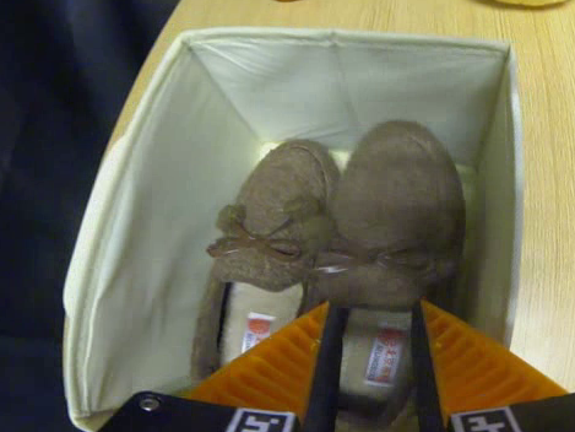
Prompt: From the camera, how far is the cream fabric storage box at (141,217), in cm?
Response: 21.7 cm

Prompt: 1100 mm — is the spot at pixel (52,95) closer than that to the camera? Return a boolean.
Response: true

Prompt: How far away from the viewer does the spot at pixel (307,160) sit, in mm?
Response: 285 mm

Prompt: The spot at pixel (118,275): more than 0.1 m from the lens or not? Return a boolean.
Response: true

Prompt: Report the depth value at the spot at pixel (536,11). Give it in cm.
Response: 31.5 cm

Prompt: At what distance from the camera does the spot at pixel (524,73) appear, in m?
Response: 0.310 m

